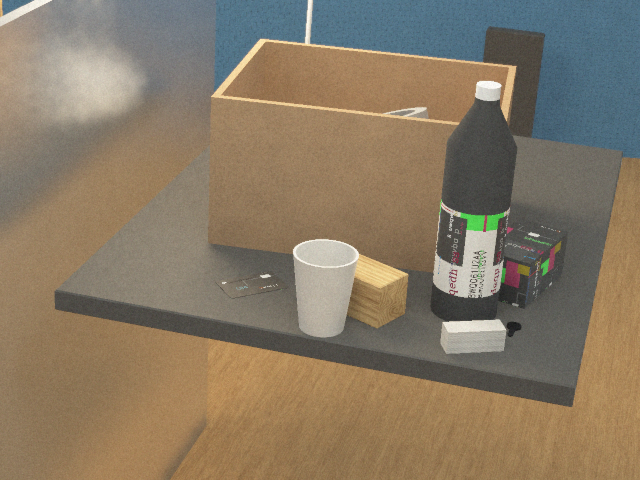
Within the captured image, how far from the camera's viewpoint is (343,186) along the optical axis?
71.12 inches

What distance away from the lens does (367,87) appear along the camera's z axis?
6.716 ft

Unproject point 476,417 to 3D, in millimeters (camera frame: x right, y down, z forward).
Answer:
(348, 394, 2917)

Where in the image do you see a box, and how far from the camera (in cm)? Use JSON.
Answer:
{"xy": [530, 261], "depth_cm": 172.4}

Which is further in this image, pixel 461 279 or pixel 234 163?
pixel 234 163

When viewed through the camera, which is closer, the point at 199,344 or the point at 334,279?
the point at 334,279

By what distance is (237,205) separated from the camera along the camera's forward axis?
1.848m

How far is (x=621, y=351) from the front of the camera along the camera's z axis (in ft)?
10.600

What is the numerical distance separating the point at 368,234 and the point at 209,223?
22.9cm

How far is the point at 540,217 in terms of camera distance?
6.671 feet

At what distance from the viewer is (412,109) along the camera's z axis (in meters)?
1.957

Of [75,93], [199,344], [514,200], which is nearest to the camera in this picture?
[75,93]

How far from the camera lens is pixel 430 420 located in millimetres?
2895

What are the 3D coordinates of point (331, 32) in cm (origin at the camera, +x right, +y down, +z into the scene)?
(3.8, -68.6, 434.1)

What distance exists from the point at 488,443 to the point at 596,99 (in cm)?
190.4

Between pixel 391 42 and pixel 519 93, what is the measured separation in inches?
20.13

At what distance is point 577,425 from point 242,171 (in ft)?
4.515

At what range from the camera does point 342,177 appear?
1801 mm

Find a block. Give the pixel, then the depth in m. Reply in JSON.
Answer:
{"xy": [473, 336], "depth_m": 1.623}
